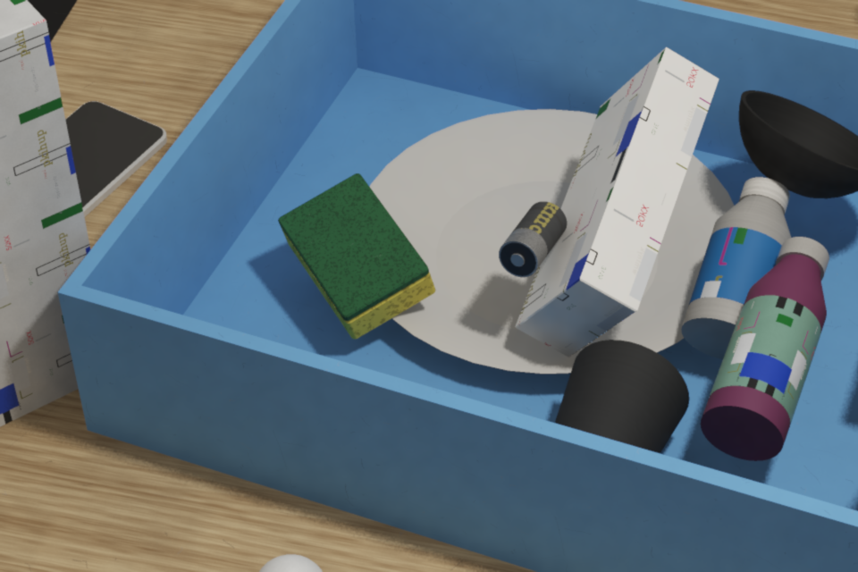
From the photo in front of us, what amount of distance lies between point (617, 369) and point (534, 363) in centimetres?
8.7

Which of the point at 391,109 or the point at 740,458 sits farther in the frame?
the point at 391,109

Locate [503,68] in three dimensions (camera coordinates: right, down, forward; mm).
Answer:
(54, -157, 1414)

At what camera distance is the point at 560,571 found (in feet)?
3.69

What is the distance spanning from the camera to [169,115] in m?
1.44

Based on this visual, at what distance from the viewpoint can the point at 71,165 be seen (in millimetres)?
1132

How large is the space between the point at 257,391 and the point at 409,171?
28.3cm

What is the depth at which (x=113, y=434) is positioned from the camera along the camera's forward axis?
1212 mm

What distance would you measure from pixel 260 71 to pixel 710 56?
30.5 centimetres

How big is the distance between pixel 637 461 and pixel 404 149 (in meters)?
0.43

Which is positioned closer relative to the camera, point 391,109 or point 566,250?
point 566,250

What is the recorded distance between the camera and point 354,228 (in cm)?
125.5

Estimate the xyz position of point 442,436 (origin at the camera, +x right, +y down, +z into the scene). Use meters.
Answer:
(0.008, 0.083, 1.084)

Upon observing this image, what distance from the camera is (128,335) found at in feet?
3.73

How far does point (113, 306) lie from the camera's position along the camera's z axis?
1.13m

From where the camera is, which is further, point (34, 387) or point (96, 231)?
point (96, 231)

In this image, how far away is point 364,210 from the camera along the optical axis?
4.139 feet
